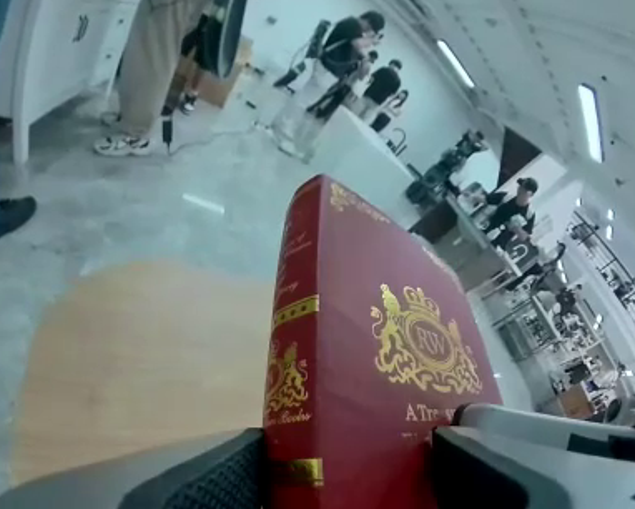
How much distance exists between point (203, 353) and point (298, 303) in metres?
0.32

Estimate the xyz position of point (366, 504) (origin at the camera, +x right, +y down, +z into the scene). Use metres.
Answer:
(0.013, 0.076, 0.052)

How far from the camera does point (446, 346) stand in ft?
0.36

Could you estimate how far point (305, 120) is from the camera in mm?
2638

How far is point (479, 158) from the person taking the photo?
178.67 inches

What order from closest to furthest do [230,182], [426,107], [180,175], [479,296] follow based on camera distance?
[180,175], [230,182], [479,296], [426,107]

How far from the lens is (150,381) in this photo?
0.27 m

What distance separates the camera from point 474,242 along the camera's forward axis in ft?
6.66

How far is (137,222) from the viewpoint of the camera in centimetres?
97.9

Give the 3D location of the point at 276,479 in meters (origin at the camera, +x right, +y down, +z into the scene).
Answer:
(-0.015, 0.067, 0.057)

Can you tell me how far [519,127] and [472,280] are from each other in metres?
4.05

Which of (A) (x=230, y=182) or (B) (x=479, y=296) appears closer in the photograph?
(A) (x=230, y=182)

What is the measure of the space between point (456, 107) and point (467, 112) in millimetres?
307

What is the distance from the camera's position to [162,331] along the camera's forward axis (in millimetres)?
327

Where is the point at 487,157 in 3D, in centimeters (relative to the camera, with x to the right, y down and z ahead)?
(342.5, -217.9, 453.4)

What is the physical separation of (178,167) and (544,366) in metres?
5.12

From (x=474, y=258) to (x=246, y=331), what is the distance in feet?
7.07

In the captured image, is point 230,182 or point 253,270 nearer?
point 253,270

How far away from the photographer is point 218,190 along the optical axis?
1.45 meters

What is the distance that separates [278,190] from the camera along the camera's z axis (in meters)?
1.86

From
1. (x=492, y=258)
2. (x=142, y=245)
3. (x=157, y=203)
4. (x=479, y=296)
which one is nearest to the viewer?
(x=142, y=245)

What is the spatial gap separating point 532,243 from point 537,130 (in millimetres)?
2085

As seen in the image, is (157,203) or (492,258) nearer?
(157,203)
